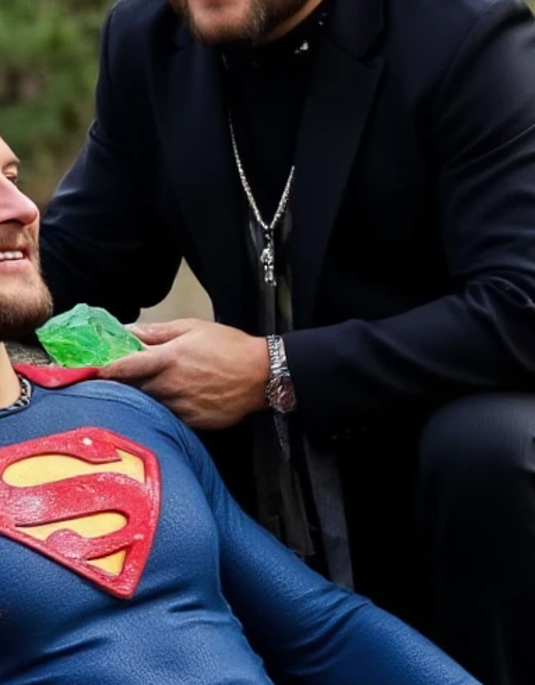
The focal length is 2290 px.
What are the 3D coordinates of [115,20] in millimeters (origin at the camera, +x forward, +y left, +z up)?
(3843, 255, 537)

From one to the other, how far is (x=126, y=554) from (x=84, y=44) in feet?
22.8

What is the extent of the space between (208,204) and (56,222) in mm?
339

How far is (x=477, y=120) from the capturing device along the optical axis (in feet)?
11.5

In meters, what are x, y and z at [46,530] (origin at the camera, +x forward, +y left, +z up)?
(2.89, 0.28, -0.24)

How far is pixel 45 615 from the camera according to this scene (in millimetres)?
2831

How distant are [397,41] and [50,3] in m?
6.13

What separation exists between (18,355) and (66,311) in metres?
0.34

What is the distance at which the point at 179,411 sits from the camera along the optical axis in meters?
3.37

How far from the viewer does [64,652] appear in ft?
9.30

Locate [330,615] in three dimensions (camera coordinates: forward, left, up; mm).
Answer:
(3139, -87, -375)

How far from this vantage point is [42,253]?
12.6 ft

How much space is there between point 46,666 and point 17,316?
18.0 inches

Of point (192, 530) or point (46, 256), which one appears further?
point (46, 256)

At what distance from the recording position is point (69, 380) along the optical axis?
10.5ft

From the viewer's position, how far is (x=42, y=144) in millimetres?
9940

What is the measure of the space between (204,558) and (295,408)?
1.58 feet

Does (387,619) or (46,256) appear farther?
(46,256)

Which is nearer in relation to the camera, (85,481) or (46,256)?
(85,481)

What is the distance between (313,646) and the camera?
3.13m

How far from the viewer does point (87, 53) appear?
9677 mm
